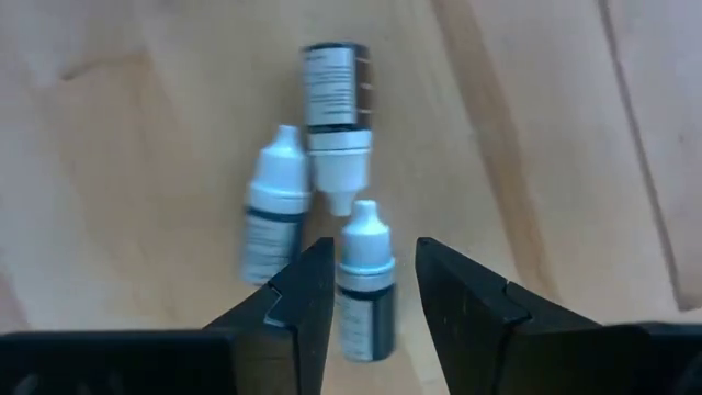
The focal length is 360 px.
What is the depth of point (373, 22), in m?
0.107
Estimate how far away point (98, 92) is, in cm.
11.8
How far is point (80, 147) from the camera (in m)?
0.122
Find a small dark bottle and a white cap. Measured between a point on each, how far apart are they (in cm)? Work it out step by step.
Small dark bottle: pixel (366, 268), depth ≈ 10.5 cm
White cap: pixel (279, 188), depth ≈ 10.4 cm
Offset across the image ≈ 3.5 cm
Depth offset = 10.5 - 10.4 = 0.1 cm
Total distance = sqrt(offset across the image^2 + depth offset^2) = sqrt(3.5^2 + 0.1^2) = 3.5 cm
